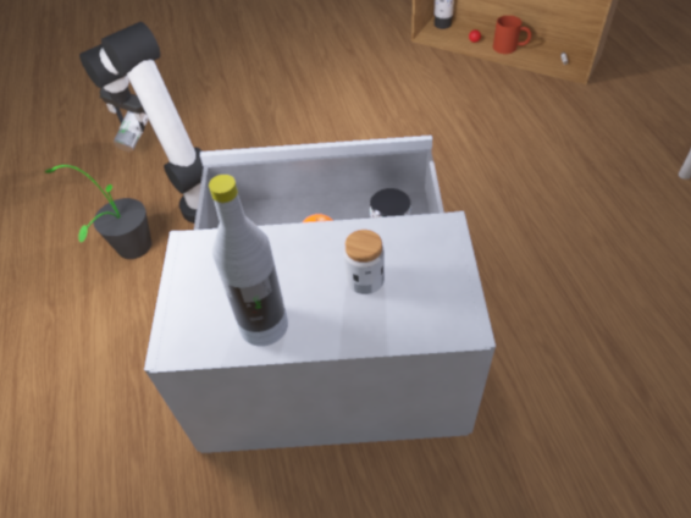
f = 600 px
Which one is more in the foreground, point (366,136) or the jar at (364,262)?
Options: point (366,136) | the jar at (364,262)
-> the jar at (364,262)
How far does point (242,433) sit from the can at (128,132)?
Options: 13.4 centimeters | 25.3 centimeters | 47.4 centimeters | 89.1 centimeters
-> 89.1 centimeters
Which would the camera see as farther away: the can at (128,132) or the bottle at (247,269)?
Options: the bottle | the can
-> the can
